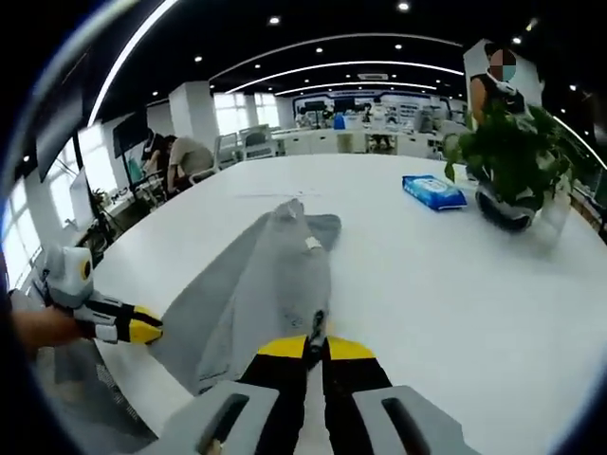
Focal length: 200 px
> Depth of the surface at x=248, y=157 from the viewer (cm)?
Approx. 260.0 centimetres
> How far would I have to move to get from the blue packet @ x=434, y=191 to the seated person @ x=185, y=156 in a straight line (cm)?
Approx. 218.7 centimetres
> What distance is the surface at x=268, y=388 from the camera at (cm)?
Approx. 5.7 centimetres
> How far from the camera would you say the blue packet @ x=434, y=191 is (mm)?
Approx. 392 millimetres
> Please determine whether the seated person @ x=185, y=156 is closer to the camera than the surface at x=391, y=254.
Nope
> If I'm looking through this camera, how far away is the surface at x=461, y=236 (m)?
Approx. 0.299 metres
